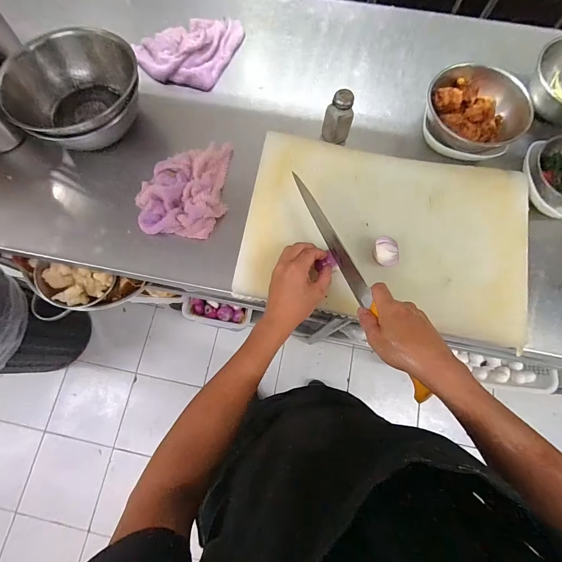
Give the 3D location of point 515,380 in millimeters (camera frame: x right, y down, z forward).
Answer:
(808, 347, 1085)

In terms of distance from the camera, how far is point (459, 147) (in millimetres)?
553

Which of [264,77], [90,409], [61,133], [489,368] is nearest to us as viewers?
[61,133]

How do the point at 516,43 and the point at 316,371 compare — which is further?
the point at 316,371

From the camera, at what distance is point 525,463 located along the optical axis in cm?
29.7

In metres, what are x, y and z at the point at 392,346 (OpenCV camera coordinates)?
(0.129, 0.077, 0.361)

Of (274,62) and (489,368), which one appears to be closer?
(274,62)

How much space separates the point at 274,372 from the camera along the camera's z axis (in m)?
1.301

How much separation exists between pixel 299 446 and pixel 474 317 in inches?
13.30

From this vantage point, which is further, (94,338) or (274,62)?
(94,338)

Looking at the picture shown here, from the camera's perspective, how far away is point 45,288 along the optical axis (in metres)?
0.687

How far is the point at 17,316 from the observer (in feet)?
2.973

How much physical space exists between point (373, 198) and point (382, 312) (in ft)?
0.812

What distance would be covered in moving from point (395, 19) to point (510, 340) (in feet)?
2.293

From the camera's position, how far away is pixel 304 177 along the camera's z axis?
0.534m

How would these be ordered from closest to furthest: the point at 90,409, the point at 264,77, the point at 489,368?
the point at 264,77, the point at 489,368, the point at 90,409

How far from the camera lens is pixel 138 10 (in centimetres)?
69.1

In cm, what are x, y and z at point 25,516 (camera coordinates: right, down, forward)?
(-100.7, 92.9, 112.7)

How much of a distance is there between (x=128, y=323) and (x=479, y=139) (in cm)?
136.3

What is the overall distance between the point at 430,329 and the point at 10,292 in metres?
1.115

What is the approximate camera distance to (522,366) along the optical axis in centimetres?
108.1

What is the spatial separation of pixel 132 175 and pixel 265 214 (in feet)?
0.911

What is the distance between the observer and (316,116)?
0.598 metres
